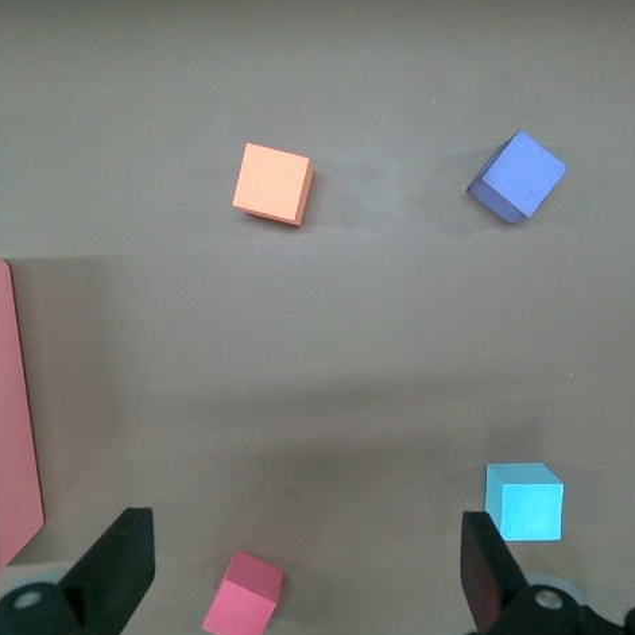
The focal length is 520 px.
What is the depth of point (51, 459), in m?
0.57
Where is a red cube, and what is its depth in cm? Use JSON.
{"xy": [242, 595], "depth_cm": 52.3}
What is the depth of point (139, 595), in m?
0.14
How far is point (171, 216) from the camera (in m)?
0.55
